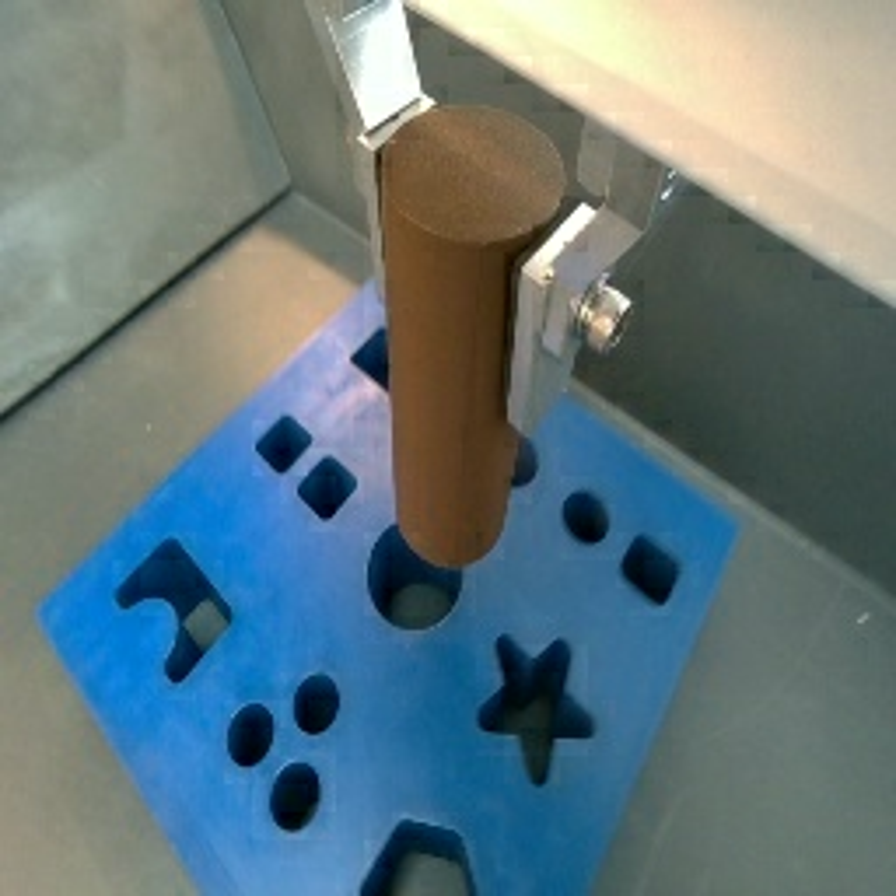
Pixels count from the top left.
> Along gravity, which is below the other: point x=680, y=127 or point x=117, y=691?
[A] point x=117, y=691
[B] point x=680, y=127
[A] point x=117, y=691
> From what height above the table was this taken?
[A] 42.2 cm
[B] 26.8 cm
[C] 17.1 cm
[B] 26.8 cm
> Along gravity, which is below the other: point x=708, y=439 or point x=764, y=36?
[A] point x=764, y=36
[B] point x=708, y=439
[B] point x=708, y=439
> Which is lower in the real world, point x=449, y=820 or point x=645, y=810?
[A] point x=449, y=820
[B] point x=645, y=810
[B] point x=645, y=810
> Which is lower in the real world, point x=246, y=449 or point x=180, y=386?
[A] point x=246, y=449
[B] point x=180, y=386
[B] point x=180, y=386
